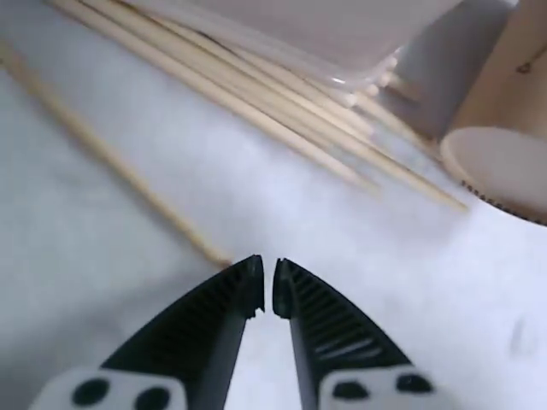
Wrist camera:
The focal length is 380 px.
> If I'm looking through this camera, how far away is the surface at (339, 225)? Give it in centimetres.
Approximately 14.3 centimetres
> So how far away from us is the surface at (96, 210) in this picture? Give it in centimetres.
Approximately 12.4 centimetres
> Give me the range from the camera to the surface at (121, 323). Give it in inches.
Approximately 4.9 inches
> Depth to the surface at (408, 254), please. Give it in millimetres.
Approximately 150 millimetres
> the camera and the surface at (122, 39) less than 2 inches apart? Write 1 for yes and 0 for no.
0
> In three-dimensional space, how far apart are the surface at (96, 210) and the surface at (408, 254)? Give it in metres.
Approximately 0.113 metres
